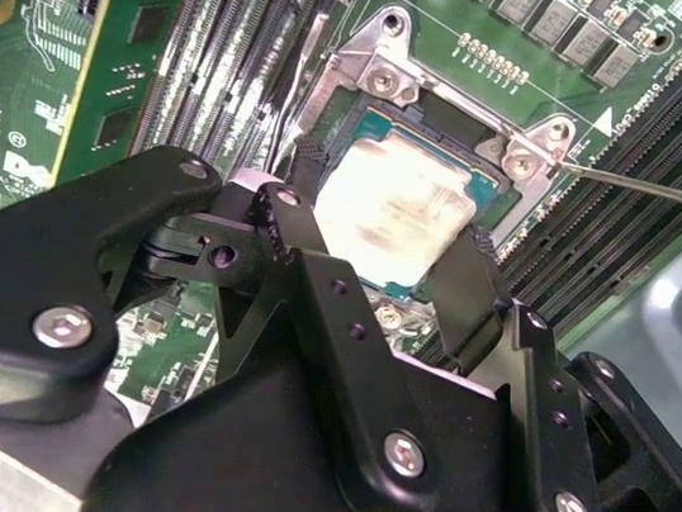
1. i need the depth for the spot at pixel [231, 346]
About 10.2 cm from the camera.
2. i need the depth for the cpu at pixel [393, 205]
About 15.0 cm from the camera.
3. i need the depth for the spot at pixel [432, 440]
About 6.6 cm from the camera.
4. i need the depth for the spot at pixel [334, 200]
About 15.1 cm from the camera.
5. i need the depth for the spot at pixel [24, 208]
About 7.3 cm from the camera.
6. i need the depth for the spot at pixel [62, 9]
About 13.2 cm from the camera.
